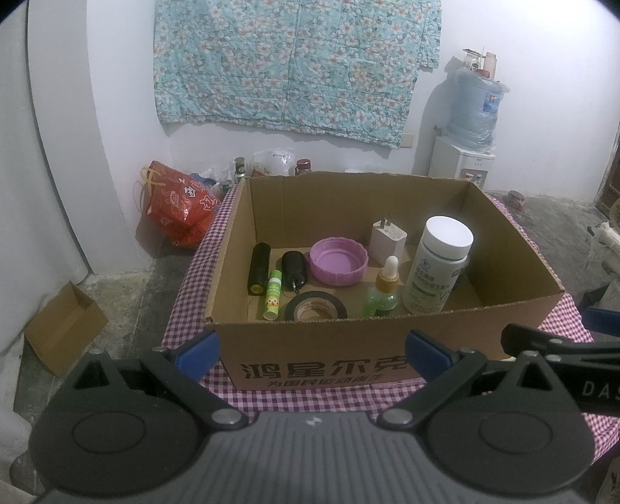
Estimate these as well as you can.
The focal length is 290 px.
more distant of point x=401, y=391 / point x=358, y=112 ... point x=358, y=112
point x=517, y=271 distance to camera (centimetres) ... 30.4
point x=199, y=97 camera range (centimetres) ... 128.0
